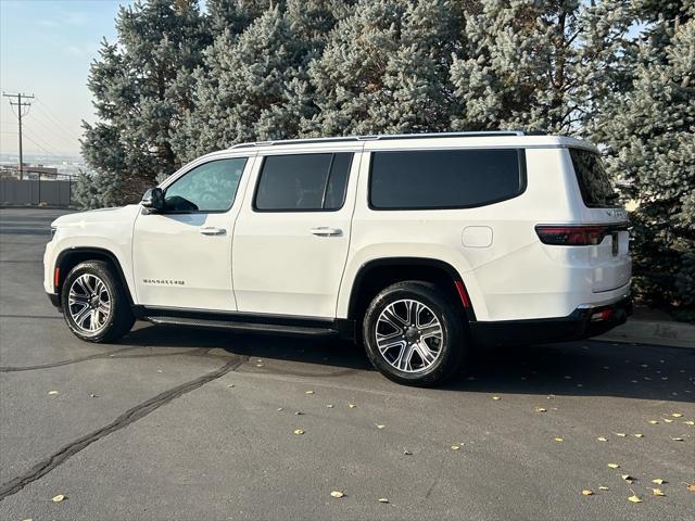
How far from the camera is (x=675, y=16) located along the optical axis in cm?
849

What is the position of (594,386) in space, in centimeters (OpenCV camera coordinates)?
(205, 105, 579)

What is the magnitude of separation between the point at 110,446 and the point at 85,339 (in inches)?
123

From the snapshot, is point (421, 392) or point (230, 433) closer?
point (230, 433)

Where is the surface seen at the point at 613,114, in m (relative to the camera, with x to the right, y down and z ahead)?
(3.22, -1.77, 8.49)

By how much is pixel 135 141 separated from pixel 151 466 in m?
10.1

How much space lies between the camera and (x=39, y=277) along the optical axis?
12.2 meters

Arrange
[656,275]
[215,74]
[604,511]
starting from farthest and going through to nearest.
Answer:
[215,74]
[656,275]
[604,511]

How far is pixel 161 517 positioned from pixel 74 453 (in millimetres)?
1116

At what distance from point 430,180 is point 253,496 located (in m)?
2.96

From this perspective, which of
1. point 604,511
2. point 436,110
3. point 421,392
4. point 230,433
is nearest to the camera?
point 604,511

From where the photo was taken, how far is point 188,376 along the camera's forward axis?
606 cm

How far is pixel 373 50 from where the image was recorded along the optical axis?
10.4 meters

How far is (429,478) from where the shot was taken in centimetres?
393

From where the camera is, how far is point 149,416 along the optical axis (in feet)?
16.4

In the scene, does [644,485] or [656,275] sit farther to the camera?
[656,275]

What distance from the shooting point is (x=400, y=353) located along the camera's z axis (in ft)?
18.9

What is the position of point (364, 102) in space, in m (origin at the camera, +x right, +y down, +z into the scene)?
(0.25, -2.31, 10.22)

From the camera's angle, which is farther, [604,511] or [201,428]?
[201,428]

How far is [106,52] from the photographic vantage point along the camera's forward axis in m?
13.6

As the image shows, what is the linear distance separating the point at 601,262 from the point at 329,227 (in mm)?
2171

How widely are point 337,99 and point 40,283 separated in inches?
224

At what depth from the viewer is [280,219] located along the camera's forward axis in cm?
611
